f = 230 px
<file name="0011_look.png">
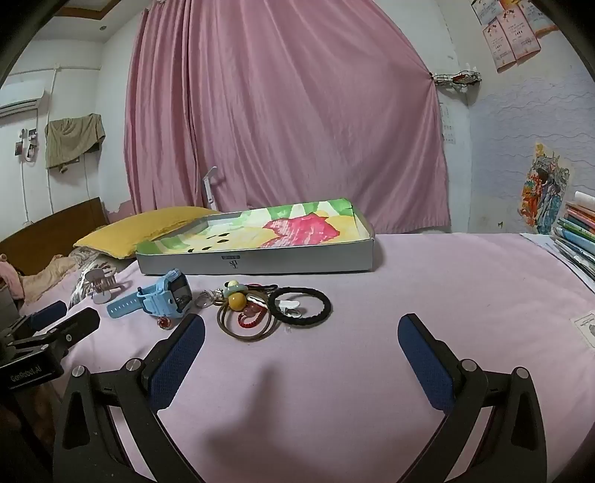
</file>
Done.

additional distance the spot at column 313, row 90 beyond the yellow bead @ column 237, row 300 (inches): 34.9
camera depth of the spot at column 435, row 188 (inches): 46.5
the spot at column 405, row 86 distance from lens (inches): 38.2
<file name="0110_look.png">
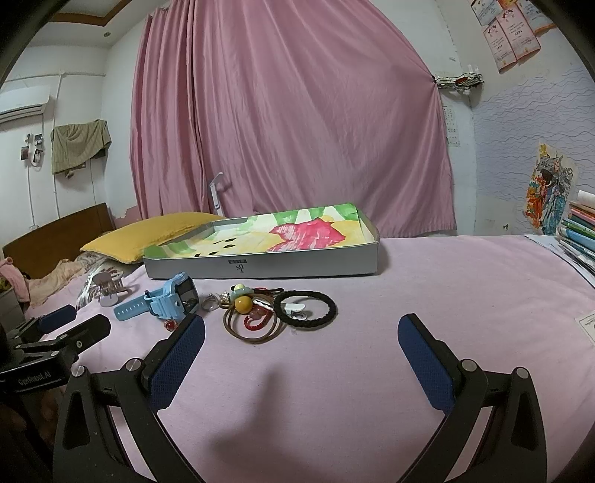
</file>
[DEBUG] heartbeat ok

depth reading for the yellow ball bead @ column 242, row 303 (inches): 8.2
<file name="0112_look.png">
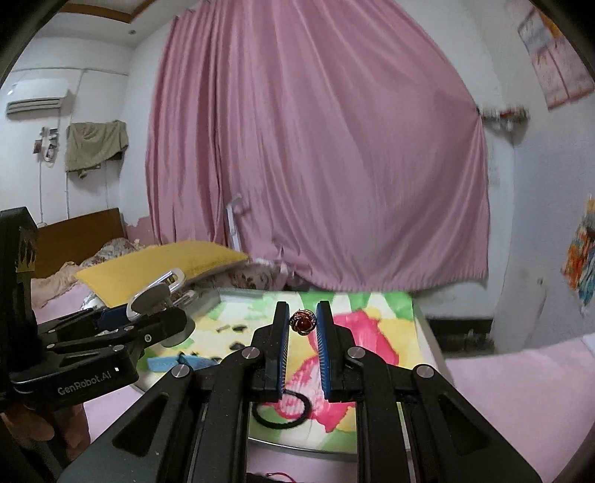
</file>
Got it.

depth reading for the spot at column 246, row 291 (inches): 15.9
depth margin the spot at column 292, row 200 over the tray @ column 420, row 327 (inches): 40.6
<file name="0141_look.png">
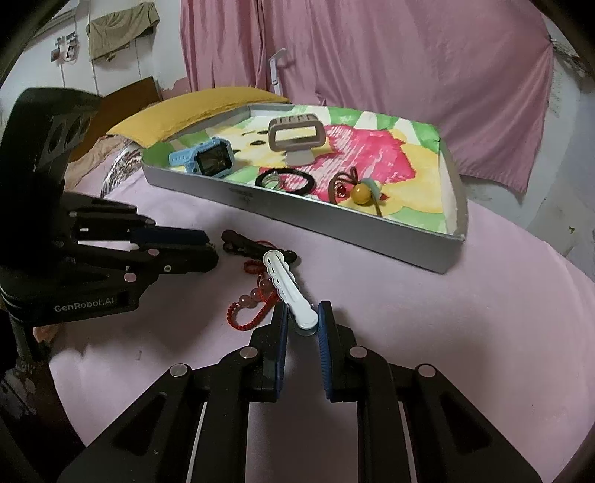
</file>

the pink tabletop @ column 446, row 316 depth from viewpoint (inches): 5.0
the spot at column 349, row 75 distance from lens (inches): 37.6
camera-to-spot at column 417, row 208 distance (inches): 7.4
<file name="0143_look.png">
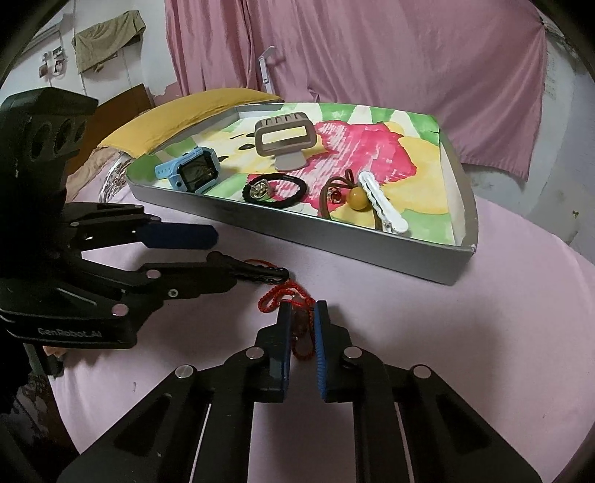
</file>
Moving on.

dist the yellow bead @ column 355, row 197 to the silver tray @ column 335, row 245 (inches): 1.9
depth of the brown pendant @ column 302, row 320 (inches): 4.9
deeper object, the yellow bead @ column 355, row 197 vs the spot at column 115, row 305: yellow bead @ column 355, row 197
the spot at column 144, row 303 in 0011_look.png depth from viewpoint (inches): 7.3
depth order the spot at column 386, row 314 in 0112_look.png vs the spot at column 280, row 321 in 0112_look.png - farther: spot at column 386, row 314 in 0112_look.png
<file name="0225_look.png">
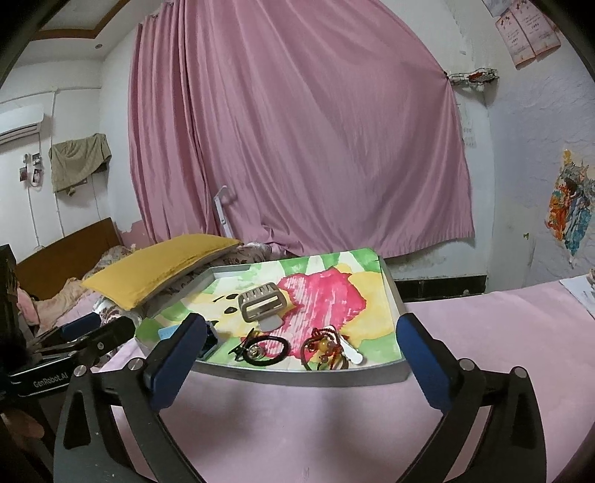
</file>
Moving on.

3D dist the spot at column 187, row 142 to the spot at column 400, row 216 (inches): 58.6
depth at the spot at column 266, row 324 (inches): 11.6
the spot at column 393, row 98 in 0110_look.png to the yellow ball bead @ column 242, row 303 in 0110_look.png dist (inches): 53.8
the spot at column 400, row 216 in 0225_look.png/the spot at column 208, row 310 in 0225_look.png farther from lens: spot at column 400, row 216 in 0225_look.png
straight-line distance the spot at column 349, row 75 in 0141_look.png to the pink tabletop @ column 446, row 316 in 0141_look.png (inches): 51.4
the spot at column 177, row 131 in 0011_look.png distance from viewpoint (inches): 52.9
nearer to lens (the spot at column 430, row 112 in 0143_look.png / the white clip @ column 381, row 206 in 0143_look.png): white clip @ column 381, row 206 in 0143_look.png
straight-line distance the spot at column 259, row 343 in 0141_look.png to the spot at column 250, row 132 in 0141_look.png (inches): 13.4
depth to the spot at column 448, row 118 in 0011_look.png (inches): 39.9
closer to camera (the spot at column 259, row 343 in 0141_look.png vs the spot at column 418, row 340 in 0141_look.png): spot at column 259, row 343 in 0141_look.png
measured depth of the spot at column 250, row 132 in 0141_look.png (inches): 12.9
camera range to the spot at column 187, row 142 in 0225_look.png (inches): 53.3
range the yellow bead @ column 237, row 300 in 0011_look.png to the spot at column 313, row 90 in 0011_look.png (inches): 52.2
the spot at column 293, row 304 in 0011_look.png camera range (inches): 7.7
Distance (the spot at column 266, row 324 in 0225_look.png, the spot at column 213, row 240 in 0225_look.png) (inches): 28.9
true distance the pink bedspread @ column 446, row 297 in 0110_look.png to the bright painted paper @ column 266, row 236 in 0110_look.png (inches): 13.4
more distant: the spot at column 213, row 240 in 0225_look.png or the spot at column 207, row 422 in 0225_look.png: spot at column 213, row 240 in 0225_look.png
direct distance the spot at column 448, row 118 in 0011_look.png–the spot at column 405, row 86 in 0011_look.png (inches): 13.4
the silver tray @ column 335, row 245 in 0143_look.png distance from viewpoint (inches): 5.6
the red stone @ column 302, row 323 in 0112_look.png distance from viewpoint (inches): 4.7
